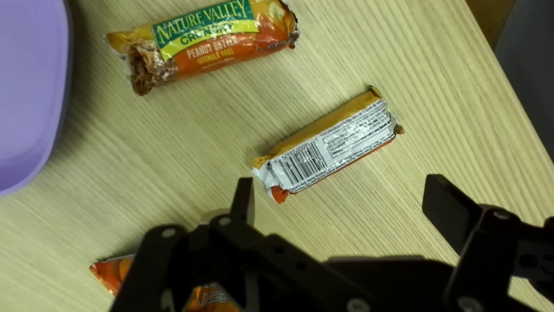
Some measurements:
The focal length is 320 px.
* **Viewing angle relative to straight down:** 19 deg
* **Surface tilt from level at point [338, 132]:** 16 deg
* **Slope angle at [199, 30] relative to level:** 9 deg
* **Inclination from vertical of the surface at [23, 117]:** 89 deg
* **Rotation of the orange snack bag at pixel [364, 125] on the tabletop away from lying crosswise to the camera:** 30 deg
